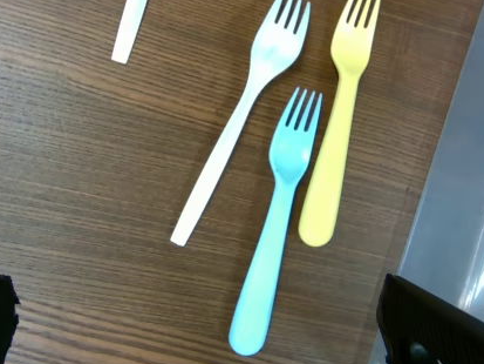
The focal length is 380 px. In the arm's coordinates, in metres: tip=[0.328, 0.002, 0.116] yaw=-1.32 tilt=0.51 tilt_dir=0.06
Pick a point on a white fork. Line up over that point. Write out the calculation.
White fork: pixel (280, 39)
Spot straight below the gripper: (173, 225)
Offset right in the picture ≈ 0.060 m
Offset up in the picture ≈ 0.109 m
Picture right, in the arm's axes = (cos(yaw), sin(yaw)) = (cos(-1.32), sin(-1.32)) = (0.248, -0.969)
Picture up, in the arm's axes = (-sin(yaw), cos(yaw)) = (0.969, 0.248)
Move = offset right × picture right + offset up × picture up = 0.060 × (0.248, -0.969) + 0.109 × (0.969, 0.248) = (0.121, -0.031) m
Goal = tip + move = (0.328, 0.002) + (0.121, -0.031) = (0.449, -0.029) m
Length of the move = √(0.121² + (-0.031)²) = 0.125 m
Lined up to begin with (within 0.02 m)? 0.125 ≥ 0.02, so no
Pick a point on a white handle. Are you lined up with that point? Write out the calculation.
White handle: pixel (217, 160)
Spot straight below the gripper: (173, 225)
Offset right in the picture ≈ 0.025 m
Offset up in the picture ≈ 0.039 m
Picture right, in the arm's axes = (cos(yaw), sin(yaw)) = (cos(-1.32), sin(-1.32)) = (0.248, -0.969)
Picture up, in the arm's axes = (-sin(yaw), cos(yaw)) = (0.969, 0.248)
Move = offset right × picture right + offset up × picture up = 0.025 × (0.248, -0.969) + 0.039 × (0.969, 0.248) = (0.044, -0.015) m
Goal = tip + move = (0.328, 0.002) + (0.044, -0.015) = (0.372, -0.013) m
Length of the move = √(0.044² + (-0.015)²) = 0.046 m
Lined up (within 0.02 m)? 0.046 ≥ 0.02, so no
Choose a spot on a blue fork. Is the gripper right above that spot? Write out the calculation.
Blue fork: pixel (293, 141)
Spot straight below the gripper: (173, 225)
Offset right in the picture ≈ 0.072 m
Offset up in the picture ≈ 0.050 m
Picture right, in the arm's axes = (cos(yaw), sin(yaw)) = (cos(-1.32), sin(-1.32)) = (0.248, -0.969)
Picture up, in the arm's axes = (-sin(yaw), cos(yaw)) = (0.969, 0.248)
Move = offset right × picture right + offset up × picture up = 0.072 × (0.248, -0.969) + 0.050 × (0.969, 0.248) = (0.066, -0.057) m
Goal = tip + move = (0.328, 0.002) + (0.066, -0.057) = (0.394, -0.055) m
Length of the move = √(0.066² + (-0.057)²) = 0.087 m
Lined up (within 0.02 m)? 0.087 ≥ 0.02, so no
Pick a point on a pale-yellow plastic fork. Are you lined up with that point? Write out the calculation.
Pale-yellow plastic fork: pixel (355, 28)
Spot straight below the gripper: (173, 225)
Offset right in the picture ≈ 0.110 m
Offset up in the picture ≈ 0.120 m
Picture right, in the arm's axes = (cos(yaw), sin(yaw)) = (cos(-1.32), sin(-1.32)) = (0.248, -0.969)
Picture up, in the arm's axes = (-sin(yaw), cos(yaw)) = (0.969, 0.248)
Move = offset right × picture right + offset up × picture up = 0.110 × (0.248, -0.969) + 0.120 × (0.969, 0.248) = (0.144, -0.077) m
Goal = tip + move = (0.328, 0.002) + (0.144, -0.077) = (0.472, -0.075) m
Length of the move = √(0.144² + (-0.077)²) = 0.163 m
Lined up (within 0.02 m)? 0.163 ≥ 0.02, so no
